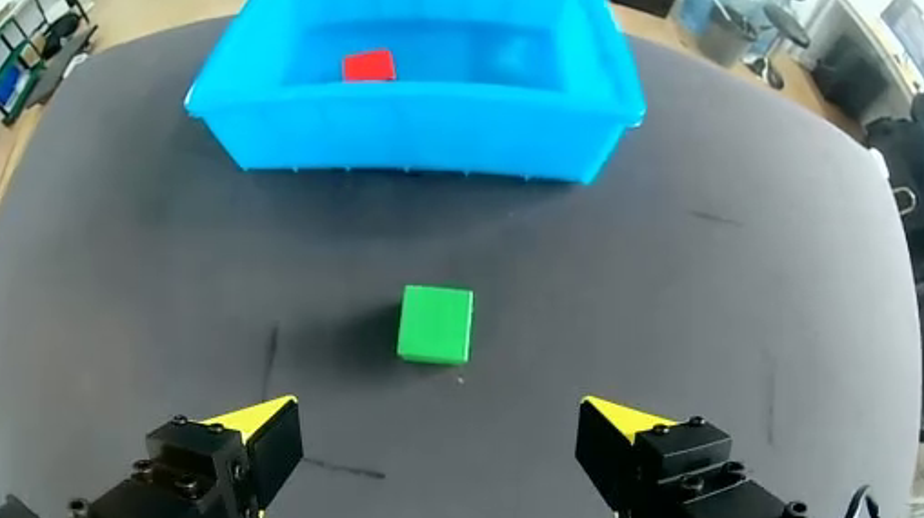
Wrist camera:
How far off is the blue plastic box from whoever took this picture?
It's 15.1 cm away.

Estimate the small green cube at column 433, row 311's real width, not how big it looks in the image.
Roughly 2.9 cm.

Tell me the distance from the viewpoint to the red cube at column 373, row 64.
Estimated at 20.2 cm.

